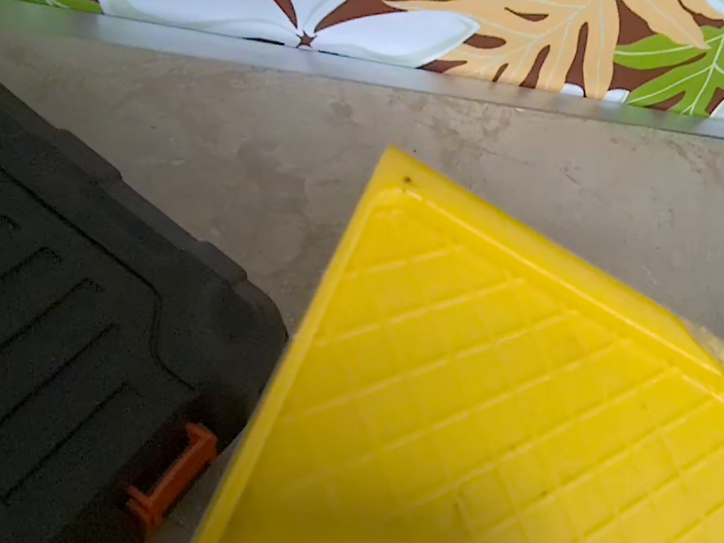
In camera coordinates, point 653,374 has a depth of 13.2 cm.
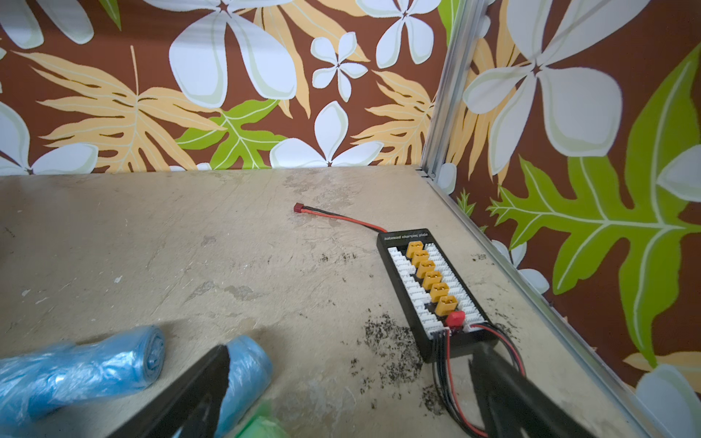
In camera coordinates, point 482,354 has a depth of 8.8 cm.
